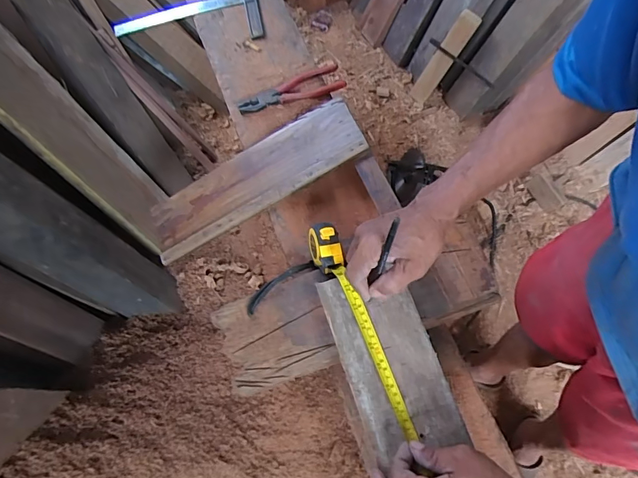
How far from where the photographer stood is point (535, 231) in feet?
4.061

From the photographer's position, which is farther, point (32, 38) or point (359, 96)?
point (359, 96)

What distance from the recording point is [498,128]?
1.391 ft

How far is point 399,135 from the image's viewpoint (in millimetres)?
1395

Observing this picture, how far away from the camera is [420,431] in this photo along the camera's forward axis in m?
0.460

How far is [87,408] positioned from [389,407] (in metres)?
0.540

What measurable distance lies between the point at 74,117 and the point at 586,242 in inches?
37.24

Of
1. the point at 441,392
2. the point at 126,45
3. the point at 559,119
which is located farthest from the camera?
the point at 126,45

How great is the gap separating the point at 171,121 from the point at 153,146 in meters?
0.101

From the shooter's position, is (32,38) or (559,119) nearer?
(559,119)

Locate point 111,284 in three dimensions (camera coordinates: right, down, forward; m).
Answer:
(-0.402, 0.088, 0.796)

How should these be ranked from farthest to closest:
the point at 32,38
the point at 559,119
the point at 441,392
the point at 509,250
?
the point at 509,250
the point at 32,38
the point at 441,392
the point at 559,119

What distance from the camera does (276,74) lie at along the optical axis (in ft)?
2.444

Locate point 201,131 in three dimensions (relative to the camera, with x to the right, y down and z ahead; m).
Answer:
(-0.362, -0.331, 1.258)

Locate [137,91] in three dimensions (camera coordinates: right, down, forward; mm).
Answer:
(-450, -364, 1011)

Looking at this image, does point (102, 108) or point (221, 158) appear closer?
point (102, 108)

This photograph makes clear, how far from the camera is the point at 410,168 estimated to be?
1176mm

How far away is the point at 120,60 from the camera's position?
3.329ft

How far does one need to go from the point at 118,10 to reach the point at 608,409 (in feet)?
4.286

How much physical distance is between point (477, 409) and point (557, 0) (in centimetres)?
105.5

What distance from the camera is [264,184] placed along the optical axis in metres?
0.665

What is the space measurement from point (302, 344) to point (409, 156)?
2.530ft

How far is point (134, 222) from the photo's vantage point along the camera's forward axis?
3.082 ft
